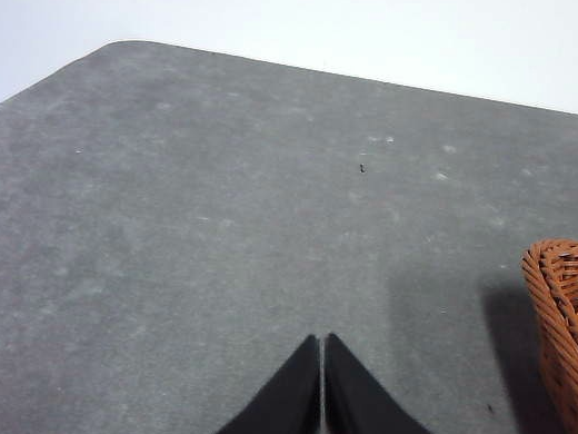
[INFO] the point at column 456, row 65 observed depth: 698 millimetres
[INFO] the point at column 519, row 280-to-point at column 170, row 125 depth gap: 156 millimetres
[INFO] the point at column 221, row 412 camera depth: 244 millimetres
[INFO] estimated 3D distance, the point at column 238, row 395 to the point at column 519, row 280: 222 millimetres
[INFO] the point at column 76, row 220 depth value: 362 millimetres
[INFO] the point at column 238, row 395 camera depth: 252 millimetres
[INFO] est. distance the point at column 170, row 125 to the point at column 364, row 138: 200 millimetres
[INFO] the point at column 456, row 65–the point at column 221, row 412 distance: 610 millimetres
